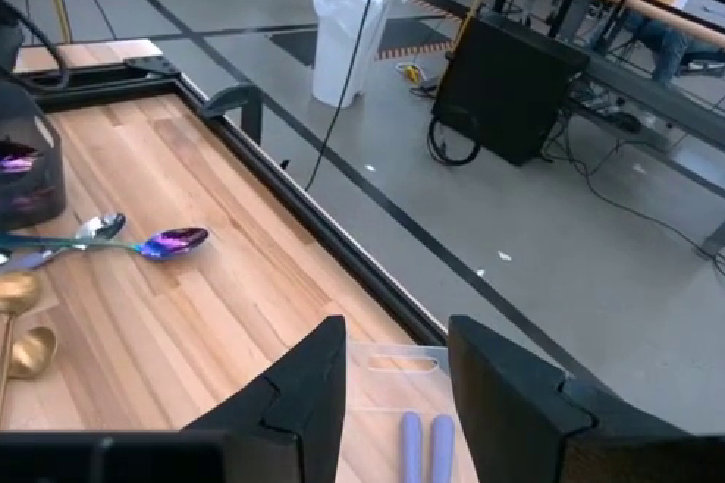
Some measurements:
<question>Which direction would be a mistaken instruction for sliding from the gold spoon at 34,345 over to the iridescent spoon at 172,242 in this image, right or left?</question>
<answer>left</answer>
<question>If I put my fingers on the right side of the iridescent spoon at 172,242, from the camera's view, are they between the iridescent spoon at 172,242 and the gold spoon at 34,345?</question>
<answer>no</answer>
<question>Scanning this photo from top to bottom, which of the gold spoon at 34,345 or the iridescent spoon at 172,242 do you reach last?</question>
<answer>the gold spoon</answer>
